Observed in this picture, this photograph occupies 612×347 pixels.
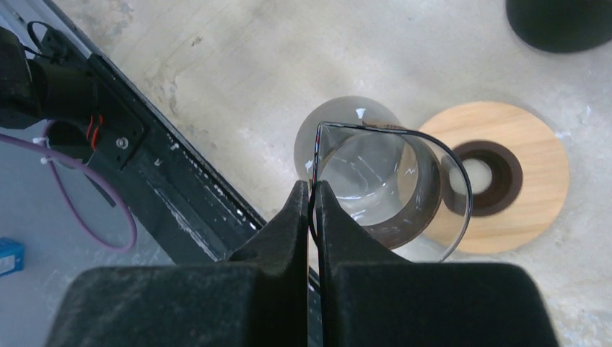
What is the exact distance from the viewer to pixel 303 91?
0.308 meters

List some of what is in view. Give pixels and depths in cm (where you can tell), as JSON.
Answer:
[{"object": "clear glass dripper cone", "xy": [361, 173]}, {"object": "loose wooden collar", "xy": [519, 144], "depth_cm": 23.3}]

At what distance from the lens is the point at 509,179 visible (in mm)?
238

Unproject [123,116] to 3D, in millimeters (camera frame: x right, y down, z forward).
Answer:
(-224, -74, 369)

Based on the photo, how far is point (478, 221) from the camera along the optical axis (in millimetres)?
247

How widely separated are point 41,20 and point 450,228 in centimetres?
55.6

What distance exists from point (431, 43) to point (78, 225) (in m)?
0.481

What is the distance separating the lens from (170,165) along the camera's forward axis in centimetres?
36.3

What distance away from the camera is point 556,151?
22.6 cm

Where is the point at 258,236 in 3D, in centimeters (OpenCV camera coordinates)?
(-1.7, 1.9, 10.3)

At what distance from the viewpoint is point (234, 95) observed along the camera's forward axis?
0.333m

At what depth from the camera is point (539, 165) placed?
23.0 cm

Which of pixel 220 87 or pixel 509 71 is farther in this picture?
pixel 220 87

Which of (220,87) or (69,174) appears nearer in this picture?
(220,87)

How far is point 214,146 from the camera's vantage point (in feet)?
1.134

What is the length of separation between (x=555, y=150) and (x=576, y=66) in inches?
2.80

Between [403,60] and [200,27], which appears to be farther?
[200,27]

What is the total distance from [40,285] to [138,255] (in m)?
0.203
